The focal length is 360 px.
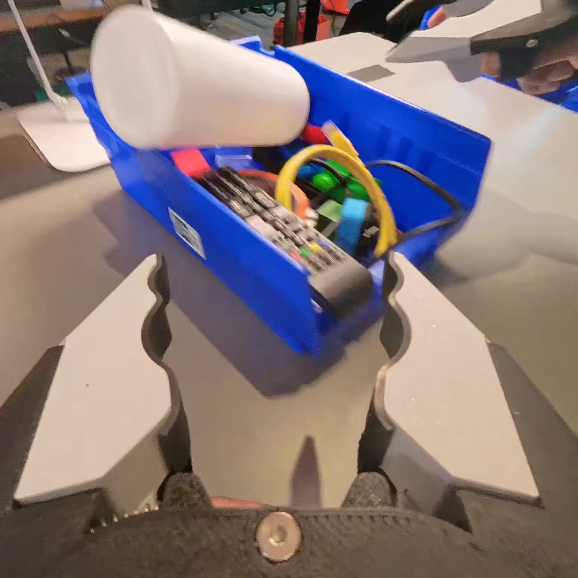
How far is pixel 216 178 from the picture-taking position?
27.9 centimetres

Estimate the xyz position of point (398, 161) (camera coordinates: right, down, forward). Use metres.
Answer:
(0.100, -0.119, 0.343)

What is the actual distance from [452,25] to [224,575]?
33.6 cm

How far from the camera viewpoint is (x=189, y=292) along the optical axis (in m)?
0.296

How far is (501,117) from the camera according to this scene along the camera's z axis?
55.2cm

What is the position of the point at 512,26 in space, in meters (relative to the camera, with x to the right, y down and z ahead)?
(0.145, -0.172, 0.245)

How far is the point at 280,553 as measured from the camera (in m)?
0.052

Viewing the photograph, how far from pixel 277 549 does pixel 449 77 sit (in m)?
0.763

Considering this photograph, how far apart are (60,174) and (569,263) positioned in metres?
0.524

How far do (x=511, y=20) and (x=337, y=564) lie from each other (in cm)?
32.1

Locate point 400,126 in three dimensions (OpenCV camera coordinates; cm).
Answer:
(9.7, -14.3, 32.6)

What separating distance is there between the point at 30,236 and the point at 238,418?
0.845ft

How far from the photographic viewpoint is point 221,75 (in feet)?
0.766

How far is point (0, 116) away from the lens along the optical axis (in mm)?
446

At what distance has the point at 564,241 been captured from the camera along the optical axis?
378 mm

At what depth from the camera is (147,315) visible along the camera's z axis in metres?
0.097

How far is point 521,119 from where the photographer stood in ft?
1.815

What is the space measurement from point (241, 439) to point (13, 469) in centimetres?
17.8
